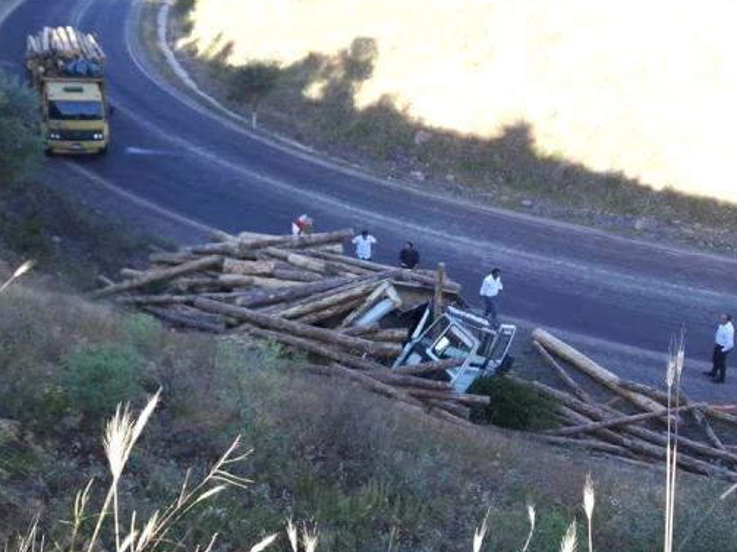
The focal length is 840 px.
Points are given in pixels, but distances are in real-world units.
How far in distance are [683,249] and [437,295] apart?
11607 mm

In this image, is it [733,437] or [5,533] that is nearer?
[5,533]

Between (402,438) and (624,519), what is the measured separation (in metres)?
2.74

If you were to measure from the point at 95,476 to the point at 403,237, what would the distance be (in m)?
17.8

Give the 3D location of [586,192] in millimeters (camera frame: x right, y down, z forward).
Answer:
(7210, -2761, 27824)

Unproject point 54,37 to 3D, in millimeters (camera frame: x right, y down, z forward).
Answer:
(-11747, -8948, 31297)

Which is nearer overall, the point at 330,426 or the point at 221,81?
the point at 330,426

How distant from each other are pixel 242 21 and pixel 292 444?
123 feet

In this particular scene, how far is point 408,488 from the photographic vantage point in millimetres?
7877

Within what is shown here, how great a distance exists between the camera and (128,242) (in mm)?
20895

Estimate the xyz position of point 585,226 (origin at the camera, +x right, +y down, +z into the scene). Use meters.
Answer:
(6.69, -1.54, 26.01)

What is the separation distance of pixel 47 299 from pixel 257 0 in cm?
3382

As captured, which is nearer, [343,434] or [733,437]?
[343,434]

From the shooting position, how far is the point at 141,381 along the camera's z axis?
375 inches

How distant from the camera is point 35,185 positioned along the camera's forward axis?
23525 millimetres

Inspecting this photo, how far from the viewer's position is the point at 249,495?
7051mm

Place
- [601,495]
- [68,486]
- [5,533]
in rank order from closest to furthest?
1. [5,533]
2. [68,486]
3. [601,495]

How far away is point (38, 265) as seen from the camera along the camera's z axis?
17.9 m

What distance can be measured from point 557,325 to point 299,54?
878 inches

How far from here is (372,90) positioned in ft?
110

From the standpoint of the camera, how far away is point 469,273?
2182 centimetres

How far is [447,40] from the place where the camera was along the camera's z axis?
113 feet

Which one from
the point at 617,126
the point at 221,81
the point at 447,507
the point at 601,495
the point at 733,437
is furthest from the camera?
the point at 221,81
